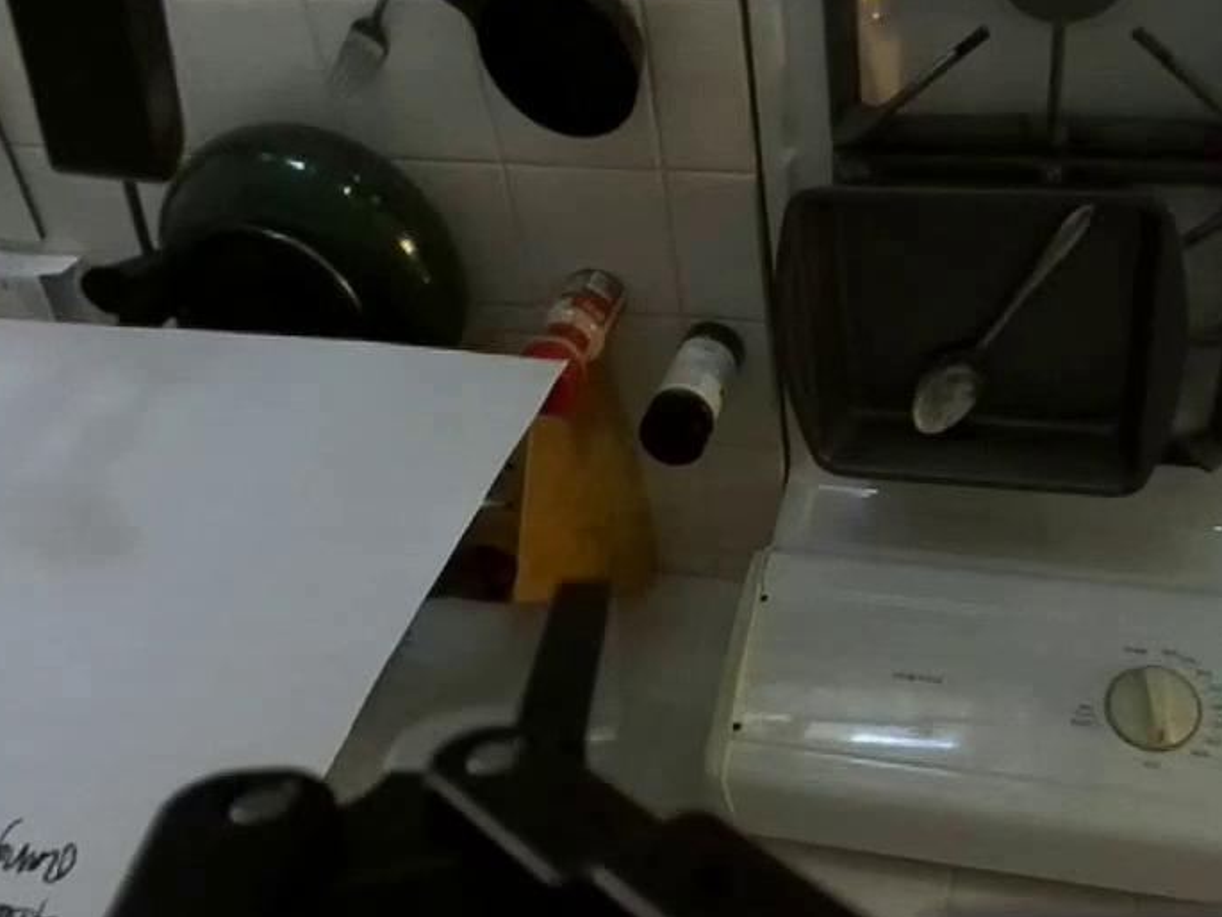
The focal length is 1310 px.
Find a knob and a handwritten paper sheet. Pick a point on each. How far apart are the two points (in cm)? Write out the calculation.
Knob: at (1151, 693), depth ≈ 80.9 cm
Handwritten paper sheet: at (9, 564), depth ≈ 63.8 cm
Gap across the image ≈ 61.8 cm
Depth gap = 80.9 − 63.8 = 17.1 cm
Total distance = √(gap across the image² + depth gap²) = √(61.8² + 17.1²) = 64.1 cm
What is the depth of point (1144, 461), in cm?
84.4
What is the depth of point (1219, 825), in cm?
75.2
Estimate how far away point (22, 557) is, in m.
0.64
